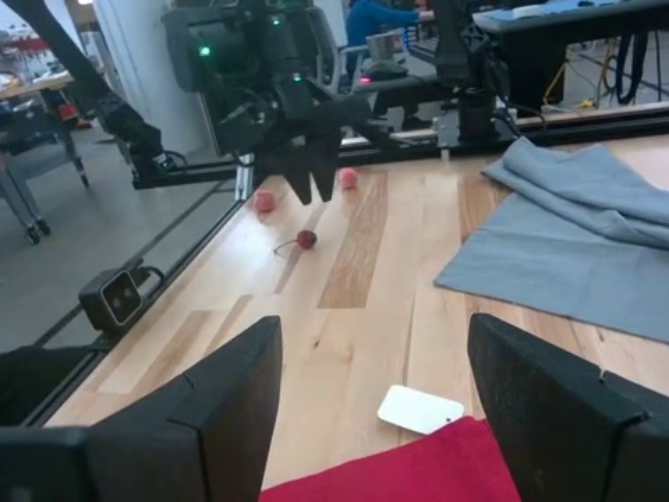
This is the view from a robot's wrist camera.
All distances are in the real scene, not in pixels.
* **Euclidean pixel x=218, y=82–pixel x=124, y=299:** 9.0 in
* **distance between pixel x=655, y=347 and pixel x=471, y=208:** 10.7 in
* **camera depth of pixel x=655, y=347:** 12.1 in
